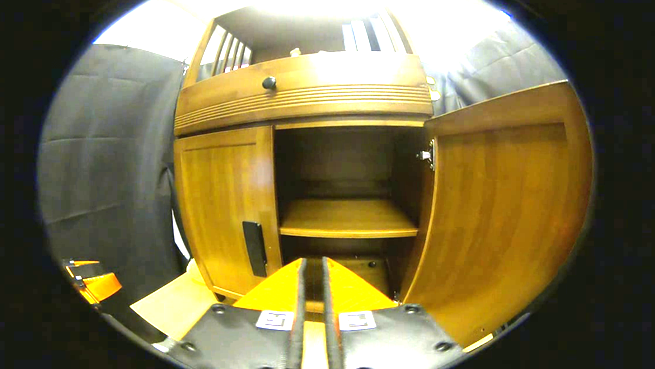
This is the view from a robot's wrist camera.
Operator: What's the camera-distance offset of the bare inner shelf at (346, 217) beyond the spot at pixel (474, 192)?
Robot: 0.232 m
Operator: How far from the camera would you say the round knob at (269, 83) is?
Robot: 0.264 m
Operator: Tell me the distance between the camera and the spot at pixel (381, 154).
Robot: 0.602 m
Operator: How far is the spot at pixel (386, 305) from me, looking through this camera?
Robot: 0.071 m
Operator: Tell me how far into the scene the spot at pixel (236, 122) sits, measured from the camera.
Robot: 0.295 m
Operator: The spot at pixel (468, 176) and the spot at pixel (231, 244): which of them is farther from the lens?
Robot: The spot at pixel (231, 244)
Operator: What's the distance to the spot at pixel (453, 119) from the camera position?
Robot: 0.189 m
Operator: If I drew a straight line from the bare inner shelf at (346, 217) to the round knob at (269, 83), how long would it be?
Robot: 0.336 m
